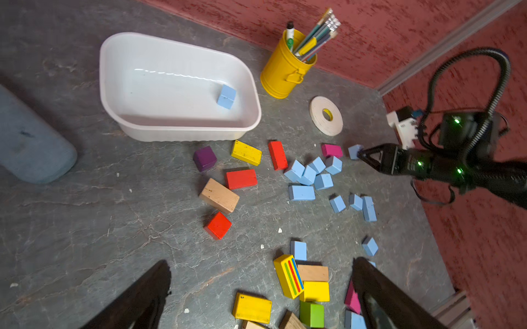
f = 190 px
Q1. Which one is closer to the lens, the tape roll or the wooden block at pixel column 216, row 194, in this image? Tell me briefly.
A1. It's the wooden block.

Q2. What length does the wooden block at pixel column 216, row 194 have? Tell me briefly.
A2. Best guess, 5.8 cm.

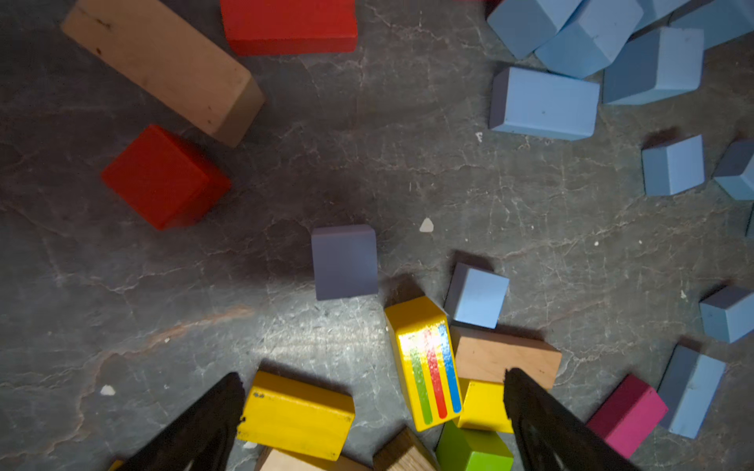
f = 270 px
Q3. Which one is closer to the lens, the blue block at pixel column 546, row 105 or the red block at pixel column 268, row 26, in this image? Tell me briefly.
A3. It's the red block.

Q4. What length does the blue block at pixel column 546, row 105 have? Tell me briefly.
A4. Best guess, 6.3 cm.

